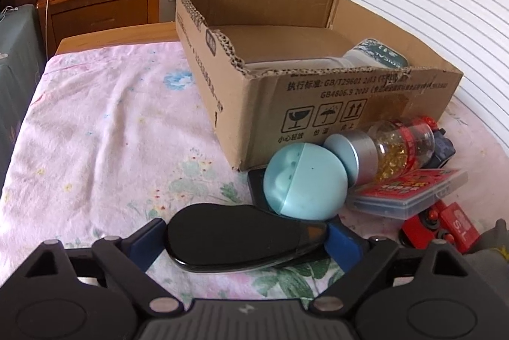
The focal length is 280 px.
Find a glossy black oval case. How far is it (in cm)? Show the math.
Location: (235, 242)
Edges: (165, 238), (326, 238)
Span in the image = 326 - 165 = 161 px
Actual span ≈ 8.3 cm
Distance = focal length · actual span / span in the image = 280 · 8.3 / 161 = 14.4 cm
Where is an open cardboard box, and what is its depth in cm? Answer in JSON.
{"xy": [324, 103], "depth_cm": 16.9}
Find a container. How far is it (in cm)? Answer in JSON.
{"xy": [377, 54], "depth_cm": 23.5}
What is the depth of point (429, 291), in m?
0.055
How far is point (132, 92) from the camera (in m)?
0.239
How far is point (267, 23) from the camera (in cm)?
36.7
